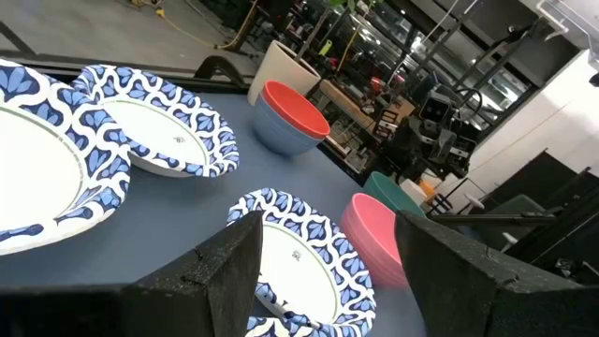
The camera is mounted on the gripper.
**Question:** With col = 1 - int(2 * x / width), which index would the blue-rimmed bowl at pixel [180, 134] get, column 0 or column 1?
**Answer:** column 1

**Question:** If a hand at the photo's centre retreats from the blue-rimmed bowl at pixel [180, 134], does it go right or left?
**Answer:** right

